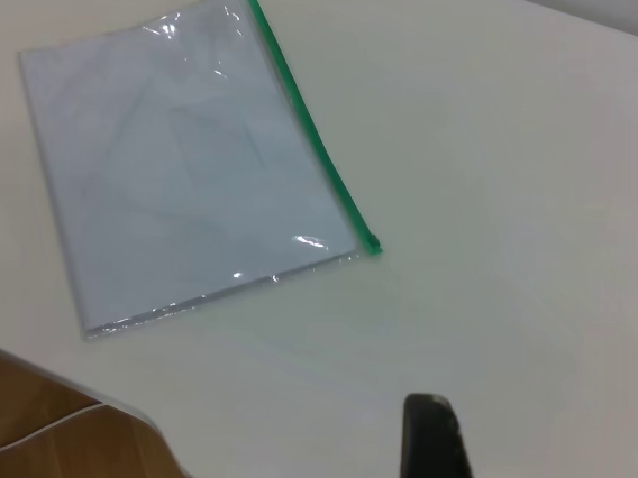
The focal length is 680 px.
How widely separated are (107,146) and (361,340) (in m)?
0.278

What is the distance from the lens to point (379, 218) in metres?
0.573

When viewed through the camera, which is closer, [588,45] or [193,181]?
[193,181]

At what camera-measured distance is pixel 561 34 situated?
0.720m

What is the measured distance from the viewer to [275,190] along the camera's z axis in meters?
0.580

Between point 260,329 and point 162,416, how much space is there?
0.094 m

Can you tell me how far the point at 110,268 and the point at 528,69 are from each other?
0.445 m

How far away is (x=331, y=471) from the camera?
45.5 cm

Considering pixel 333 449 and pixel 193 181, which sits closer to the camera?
pixel 333 449

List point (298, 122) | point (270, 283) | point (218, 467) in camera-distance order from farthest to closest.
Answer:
point (298, 122) > point (270, 283) > point (218, 467)

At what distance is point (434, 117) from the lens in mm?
642

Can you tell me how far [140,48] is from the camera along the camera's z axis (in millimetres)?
660

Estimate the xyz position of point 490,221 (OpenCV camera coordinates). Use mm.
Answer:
(144, -15, 580)

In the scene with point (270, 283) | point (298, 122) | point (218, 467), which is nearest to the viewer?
point (218, 467)

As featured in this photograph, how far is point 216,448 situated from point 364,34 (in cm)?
43.8

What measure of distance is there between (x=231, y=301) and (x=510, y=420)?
0.219m

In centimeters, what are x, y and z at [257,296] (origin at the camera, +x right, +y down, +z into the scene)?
(-4.7, 4.5, 52.3)

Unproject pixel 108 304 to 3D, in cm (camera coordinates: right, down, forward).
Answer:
(-15.8, 4.9, 50.9)

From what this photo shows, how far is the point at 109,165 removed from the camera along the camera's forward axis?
0.581 m

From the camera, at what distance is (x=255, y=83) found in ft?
2.122

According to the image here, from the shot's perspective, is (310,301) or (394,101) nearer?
(310,301)

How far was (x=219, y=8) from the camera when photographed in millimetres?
700

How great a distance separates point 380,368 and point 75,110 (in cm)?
35.4
